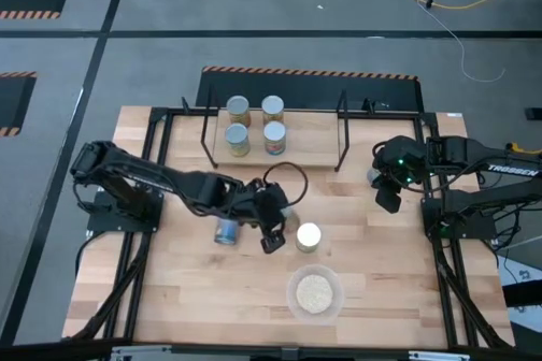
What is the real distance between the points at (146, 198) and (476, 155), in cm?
81.2
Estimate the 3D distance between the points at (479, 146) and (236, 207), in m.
0.51
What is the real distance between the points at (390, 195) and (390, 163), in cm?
7.3
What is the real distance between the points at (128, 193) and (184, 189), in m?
0.29
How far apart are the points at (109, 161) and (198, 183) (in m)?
0.17
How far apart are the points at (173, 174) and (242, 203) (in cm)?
14.4
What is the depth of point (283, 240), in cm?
74.1
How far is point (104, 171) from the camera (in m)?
0.64
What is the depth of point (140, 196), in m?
0.91
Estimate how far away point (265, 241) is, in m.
0.75
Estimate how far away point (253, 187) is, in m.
0.82
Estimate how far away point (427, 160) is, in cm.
71.5
